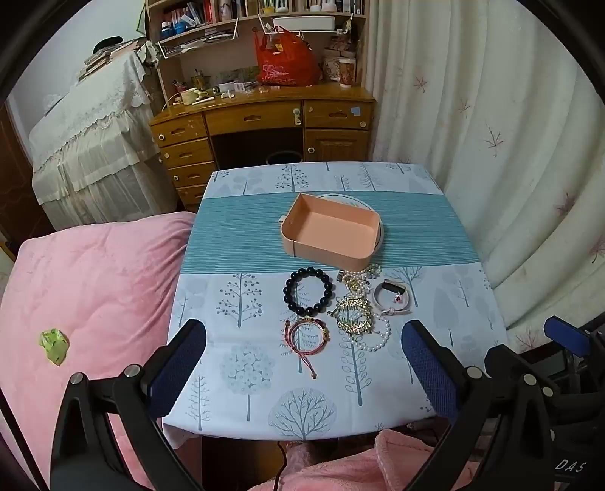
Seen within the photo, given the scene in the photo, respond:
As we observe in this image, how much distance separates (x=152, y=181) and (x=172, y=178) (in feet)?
0.425

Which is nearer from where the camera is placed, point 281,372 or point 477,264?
point 281,372

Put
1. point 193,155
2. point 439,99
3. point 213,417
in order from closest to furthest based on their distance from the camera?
point 213,417 → point 439,99 → point 193,155

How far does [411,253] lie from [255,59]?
1.536 metres

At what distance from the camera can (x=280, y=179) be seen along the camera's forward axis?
23.71 inches

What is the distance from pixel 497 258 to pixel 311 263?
415 millimetres

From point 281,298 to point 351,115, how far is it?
39.15 inches

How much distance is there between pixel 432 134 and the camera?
0.605 meters

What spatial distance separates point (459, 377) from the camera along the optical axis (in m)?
0.062

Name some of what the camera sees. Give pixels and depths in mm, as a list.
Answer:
- desk [435, 234]: 477 mm
- empty tray [333, 227]: 493 mm

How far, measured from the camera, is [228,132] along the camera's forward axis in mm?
1039

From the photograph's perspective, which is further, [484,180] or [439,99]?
[439,99]

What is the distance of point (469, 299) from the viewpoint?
0.377 m

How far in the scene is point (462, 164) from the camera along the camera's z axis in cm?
45.5

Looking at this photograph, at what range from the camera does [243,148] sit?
144.5cm

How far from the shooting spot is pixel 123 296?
1.788 ft

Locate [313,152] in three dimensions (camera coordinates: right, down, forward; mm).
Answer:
(66, -555, 1157)

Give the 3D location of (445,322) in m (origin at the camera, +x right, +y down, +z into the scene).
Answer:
(0.266, 0.122, 0.357)
